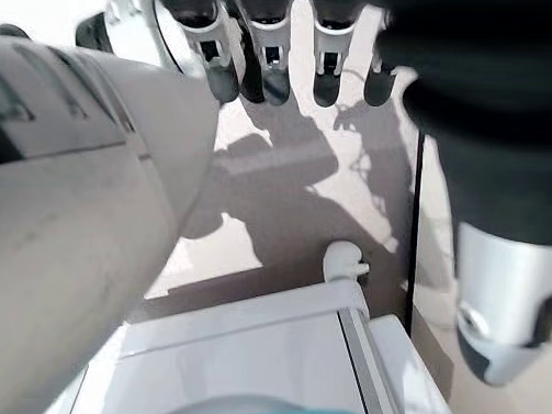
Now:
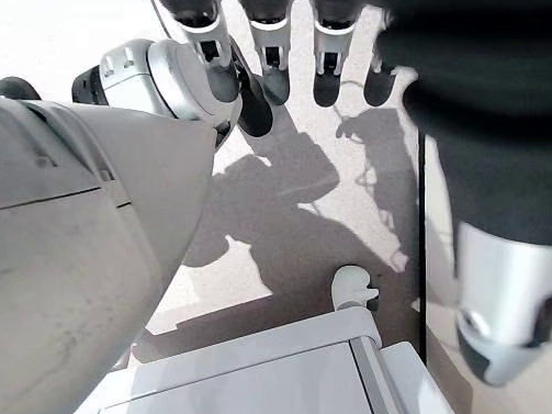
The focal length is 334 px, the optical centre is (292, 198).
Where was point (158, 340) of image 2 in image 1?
[149, 304]
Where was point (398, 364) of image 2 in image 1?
[385, 337]
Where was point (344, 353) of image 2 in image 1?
[332, 323]
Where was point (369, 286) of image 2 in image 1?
[360, 261]
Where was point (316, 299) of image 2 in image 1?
[308, 270]
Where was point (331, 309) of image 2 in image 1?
[322, 280]
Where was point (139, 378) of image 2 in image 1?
[129, 338]
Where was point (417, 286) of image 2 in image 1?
[407, 268]
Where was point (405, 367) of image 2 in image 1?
[391, 341]
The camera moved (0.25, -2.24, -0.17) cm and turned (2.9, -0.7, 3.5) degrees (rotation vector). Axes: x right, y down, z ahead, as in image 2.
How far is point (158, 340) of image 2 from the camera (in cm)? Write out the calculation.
Match in image 1: (149, 304)
Lens distortion: small
With the camera's turn undone = (149, 304) rotated by (-2.9, 0.7, -3.5) degrees = (159, 331)
Disparity in y = 331 − 340 = -9 px, too small to triangulate
Depth ≈ 89.7 cm
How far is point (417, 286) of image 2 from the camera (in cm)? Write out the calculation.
Match in image 1: (407, 268)
Lens distortion: small
With the camera's turn undone = (407, 268) rotated by (-2.9, 0.7, -3.5) degrees = (418, 279)
Disparity in y = 279 − 286 = -7 px, too small to triangulate
Depth ≈ 88.6 cm
